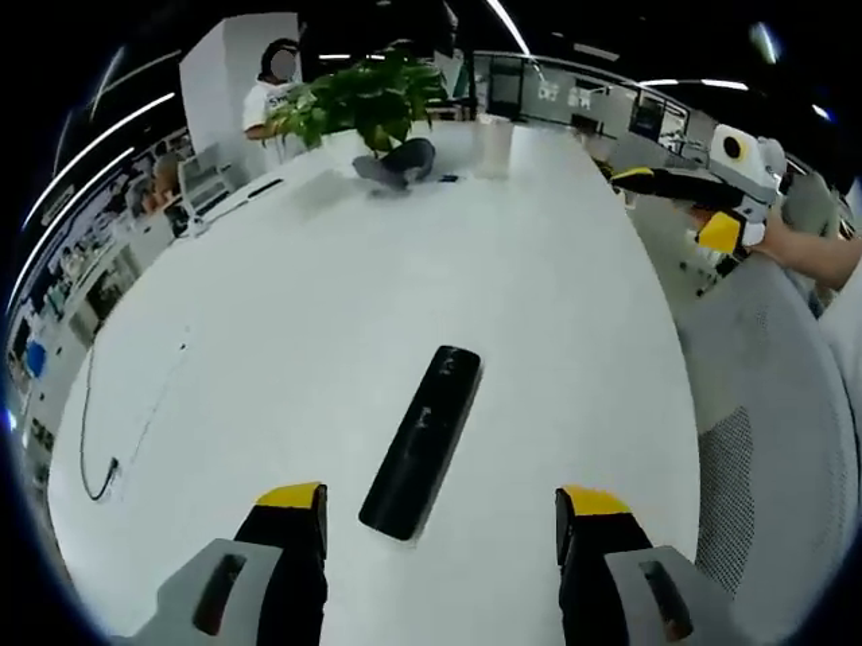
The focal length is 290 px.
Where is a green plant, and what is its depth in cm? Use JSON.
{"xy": [381, 106], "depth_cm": 39.3}
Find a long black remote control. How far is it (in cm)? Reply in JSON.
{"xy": [396, 504], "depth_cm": 16.4}
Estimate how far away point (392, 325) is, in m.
0.277
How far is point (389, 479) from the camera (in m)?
0.175
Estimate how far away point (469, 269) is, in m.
0.328
